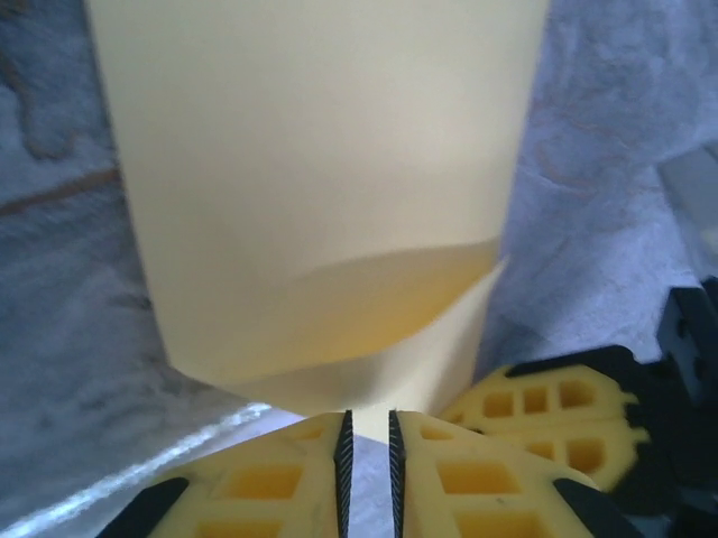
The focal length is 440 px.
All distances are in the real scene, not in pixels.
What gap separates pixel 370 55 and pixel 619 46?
0.096 meters

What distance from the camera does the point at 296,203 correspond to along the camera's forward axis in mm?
81

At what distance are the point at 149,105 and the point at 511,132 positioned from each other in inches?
3.42

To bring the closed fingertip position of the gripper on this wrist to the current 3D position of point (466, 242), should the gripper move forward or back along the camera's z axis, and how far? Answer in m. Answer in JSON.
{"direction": "forward", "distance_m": 0.027}

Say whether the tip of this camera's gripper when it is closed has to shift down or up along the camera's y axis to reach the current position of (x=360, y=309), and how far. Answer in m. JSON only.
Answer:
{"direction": "up", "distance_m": 0.026}

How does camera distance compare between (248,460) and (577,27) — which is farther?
(577,27)

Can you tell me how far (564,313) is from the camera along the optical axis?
0.187 meters

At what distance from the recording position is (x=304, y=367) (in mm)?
100

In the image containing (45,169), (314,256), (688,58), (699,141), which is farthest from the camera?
(699,141)

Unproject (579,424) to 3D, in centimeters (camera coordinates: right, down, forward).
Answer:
(6.0, 4.3, 12.2)

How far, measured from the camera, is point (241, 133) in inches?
2.73

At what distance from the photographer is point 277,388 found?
0.317ft

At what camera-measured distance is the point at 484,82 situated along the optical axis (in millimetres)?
100

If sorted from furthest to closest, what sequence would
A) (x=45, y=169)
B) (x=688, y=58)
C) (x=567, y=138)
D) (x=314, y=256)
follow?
(x=688, y=58)
(x=567, y=138)
(x=314, y=256)
(x=45, y=169)

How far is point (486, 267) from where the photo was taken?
0.431 ft

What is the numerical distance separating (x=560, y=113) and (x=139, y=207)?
4.45 inches

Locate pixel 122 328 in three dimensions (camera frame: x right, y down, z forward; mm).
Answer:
(-39, 9, 70)

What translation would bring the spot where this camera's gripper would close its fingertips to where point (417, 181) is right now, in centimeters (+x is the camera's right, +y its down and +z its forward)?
(1.1, -5.5, 0.6)

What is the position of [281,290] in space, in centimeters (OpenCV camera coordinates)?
(-1.6, 0.4, 8.6)

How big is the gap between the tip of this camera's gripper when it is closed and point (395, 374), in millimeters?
29

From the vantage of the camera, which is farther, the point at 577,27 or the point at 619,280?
the point at 619,280

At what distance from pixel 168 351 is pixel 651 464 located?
11.2 cm

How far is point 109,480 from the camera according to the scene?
7.9 centimetres

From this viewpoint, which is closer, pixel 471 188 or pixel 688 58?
pixel 471 188

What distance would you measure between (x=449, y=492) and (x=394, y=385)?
2.05 inches

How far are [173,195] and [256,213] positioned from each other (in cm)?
1.4

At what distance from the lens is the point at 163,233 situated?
68 millimetres
